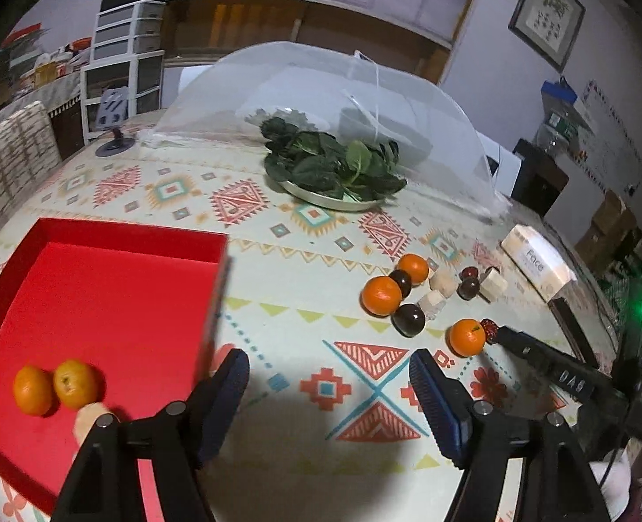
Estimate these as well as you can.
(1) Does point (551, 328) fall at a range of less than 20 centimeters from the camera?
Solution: Nope
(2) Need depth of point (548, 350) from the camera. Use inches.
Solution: 5.4 inches
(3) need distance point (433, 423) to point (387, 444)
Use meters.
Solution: 0.105 meters
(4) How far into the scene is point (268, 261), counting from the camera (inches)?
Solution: 9.7 inches
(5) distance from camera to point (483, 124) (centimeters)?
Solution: 121.7 centimeters
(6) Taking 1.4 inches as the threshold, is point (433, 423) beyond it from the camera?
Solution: Yep
